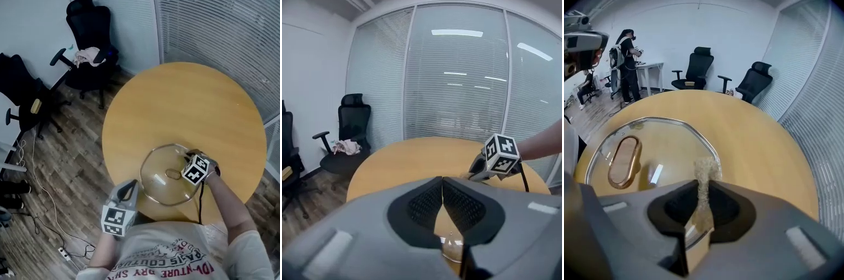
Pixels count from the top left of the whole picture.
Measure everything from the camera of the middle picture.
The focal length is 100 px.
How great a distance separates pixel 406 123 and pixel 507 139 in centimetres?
104.5

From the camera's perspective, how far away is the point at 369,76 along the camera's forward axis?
1.118m

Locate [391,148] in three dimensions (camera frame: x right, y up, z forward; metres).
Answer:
(-0.211, -0.061, 0.676)

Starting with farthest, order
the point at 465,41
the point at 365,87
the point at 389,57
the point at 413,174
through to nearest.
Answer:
the point at 365,87, the point at 389,57, the point at 465,41, the point at 413,174

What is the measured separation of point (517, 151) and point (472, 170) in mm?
186

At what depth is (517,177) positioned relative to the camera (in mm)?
334

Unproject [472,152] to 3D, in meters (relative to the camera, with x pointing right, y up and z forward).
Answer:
(0.355, -0.100, 0.619)

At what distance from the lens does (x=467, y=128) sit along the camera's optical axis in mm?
914

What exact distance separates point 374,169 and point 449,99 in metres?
0.855

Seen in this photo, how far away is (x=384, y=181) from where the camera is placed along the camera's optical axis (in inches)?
15.12

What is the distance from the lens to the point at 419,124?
1086 millimetres

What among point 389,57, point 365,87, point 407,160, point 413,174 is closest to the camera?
point 413,174

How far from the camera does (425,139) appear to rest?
894 millimetres

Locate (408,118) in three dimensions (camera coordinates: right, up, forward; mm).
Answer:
(-163, 245, 1110)

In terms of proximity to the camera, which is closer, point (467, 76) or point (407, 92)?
point (467, 76)

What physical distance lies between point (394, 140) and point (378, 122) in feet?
1.094

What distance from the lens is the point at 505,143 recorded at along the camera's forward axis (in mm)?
185

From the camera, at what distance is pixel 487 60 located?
2.021 feet

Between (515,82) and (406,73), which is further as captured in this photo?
(406,73)

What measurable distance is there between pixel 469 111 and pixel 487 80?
0.369 m

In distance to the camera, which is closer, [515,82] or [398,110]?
[515,82]

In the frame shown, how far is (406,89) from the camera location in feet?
3.295

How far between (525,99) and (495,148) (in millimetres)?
1040
